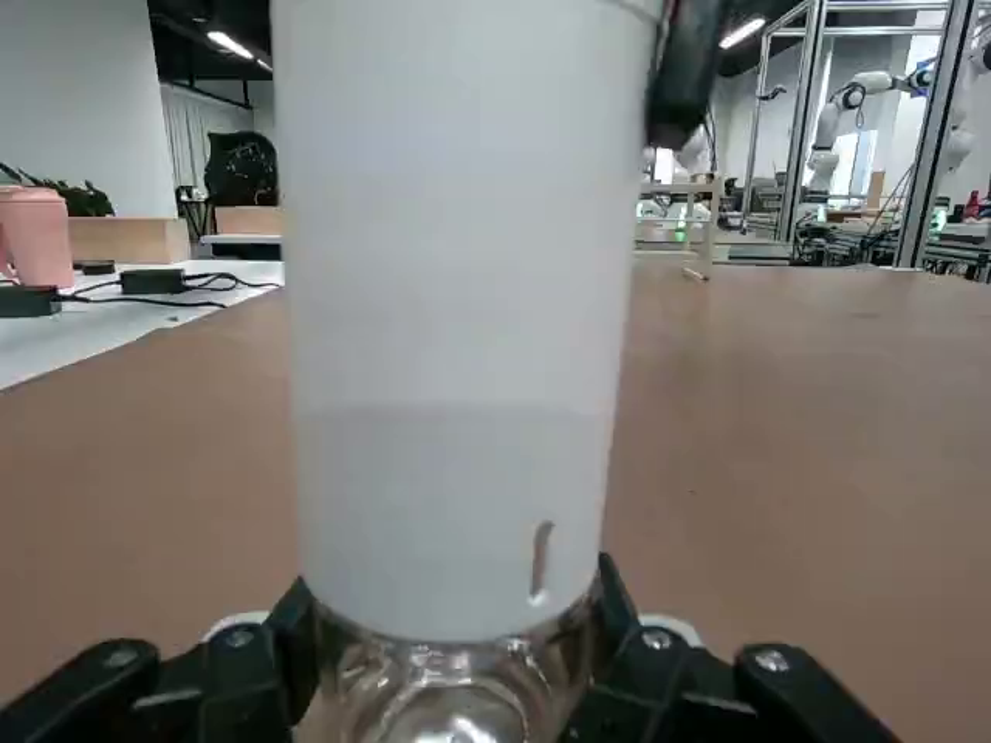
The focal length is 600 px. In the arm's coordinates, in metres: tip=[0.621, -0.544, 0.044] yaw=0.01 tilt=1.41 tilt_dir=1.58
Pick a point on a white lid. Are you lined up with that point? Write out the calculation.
White lid: pixel (457, 310)
Where the gripper would land if lowered vertically: (469, 714)
Gap right in the image ~ 0.004 m
Gap up in the image ~ -0.046 m (measured parallel to the ground, though from here the point appears above the landing spot)
Image right, in the arm's axes = (cos(yaw), sin(yaw)) = (cos(0.01), sin(0.01)) = (1.000, 0.010)
Image up, in the arm's axes = (-sin(yaw), cos(yaw)) = (-0.010, 1.000)
Move = gap right * image right + gap up * image up = 0.004 * (1.000, 0.010) + (-0.046) * (-0.010, 1.000) = (0.004, -0.046) m
New position = tip + move = (0.621, -0.544) + (0.004, -0.046) = (0.625, -0.590) m
Distance to move = sqrt(0.004**2 + (-0.046)**2) = 0.046 m
Lined up (within 0.02 m)? 0.046 >= 0.02, so no
